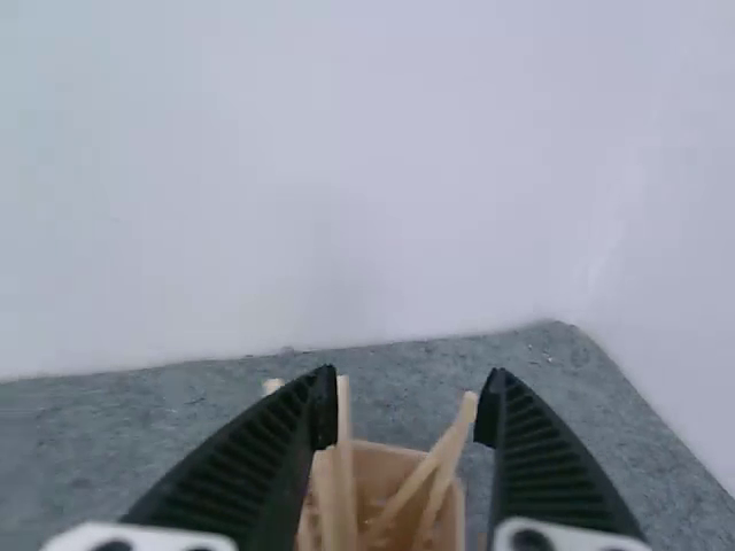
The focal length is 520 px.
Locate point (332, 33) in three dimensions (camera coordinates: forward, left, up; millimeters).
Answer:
(340, 19, 153)

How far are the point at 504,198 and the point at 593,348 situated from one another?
184mm

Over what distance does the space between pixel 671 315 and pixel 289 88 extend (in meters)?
0.389

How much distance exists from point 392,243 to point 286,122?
0.476ft

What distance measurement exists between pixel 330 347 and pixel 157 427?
18.2 cm

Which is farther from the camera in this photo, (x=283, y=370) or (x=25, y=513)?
(x=283, y=370)

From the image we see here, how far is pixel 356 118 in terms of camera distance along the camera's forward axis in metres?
0.380

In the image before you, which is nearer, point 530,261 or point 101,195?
point 101,195

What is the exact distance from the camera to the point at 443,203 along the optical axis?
447mm

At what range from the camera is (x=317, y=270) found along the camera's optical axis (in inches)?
17.90

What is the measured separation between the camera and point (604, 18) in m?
0.379

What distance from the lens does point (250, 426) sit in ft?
0.326

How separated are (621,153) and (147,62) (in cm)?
38.7

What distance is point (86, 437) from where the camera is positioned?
0.362m

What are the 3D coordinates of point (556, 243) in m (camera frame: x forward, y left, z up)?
(0.511, -0.191, 0.026)

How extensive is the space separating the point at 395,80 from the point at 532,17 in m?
0.104

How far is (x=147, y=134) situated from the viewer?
13.74 inches

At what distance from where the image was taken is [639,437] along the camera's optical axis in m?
0.434

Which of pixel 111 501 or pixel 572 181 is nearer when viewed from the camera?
pixel 111 501

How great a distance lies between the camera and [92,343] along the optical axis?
1.442 feet

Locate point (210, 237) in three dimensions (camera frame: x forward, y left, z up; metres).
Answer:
(0.408, 0.118, 0.026)
